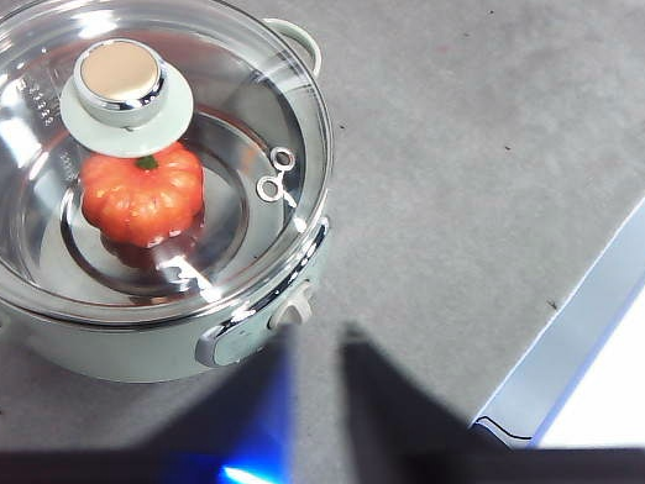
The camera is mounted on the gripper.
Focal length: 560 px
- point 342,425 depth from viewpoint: 42.1 cm
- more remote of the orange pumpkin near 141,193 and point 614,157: point 614,157
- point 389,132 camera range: 54.0 cm
